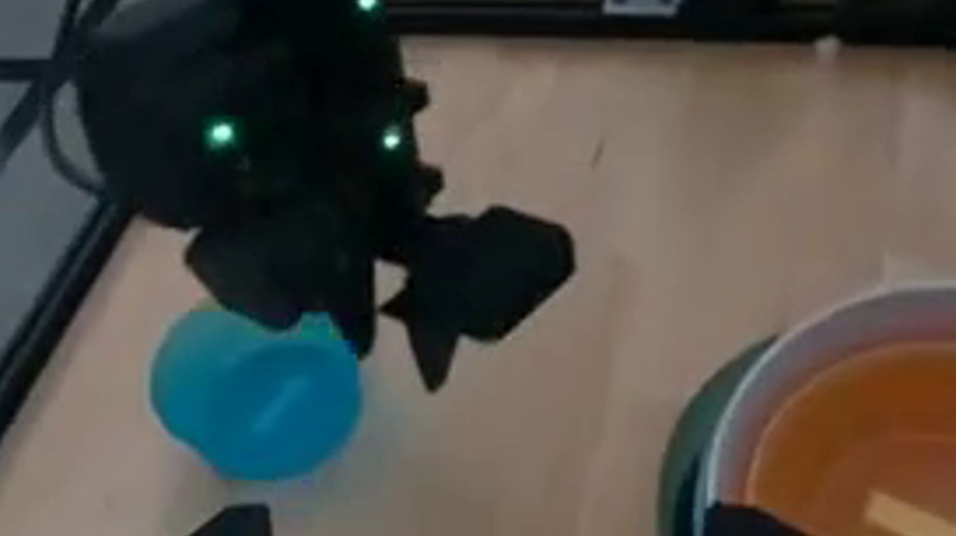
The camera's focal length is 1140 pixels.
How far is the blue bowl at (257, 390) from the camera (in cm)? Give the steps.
Physical span ~ 10.9 cm
Opposite edges: (152, 394), (358, 394)
Span in the image = 358 - 152 = 206 px
Depth = focal length * physical span / span in the image = 1140 * 10.9 / 206 = 60.3 cm
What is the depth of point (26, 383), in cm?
69.6
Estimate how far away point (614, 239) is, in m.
0.674
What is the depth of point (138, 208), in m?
0.403
